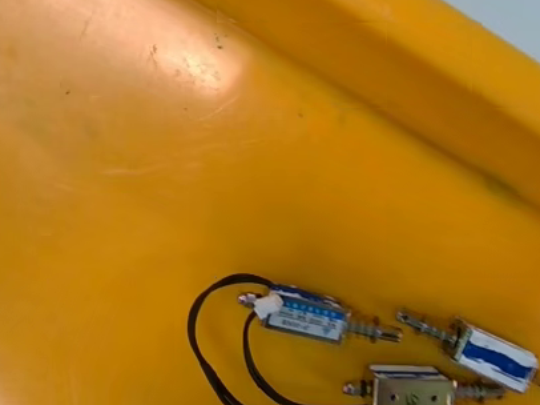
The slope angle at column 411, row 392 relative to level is 2°.
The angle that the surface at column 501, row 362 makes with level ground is 5°.
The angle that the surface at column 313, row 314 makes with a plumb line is 85°.
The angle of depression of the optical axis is 83°.
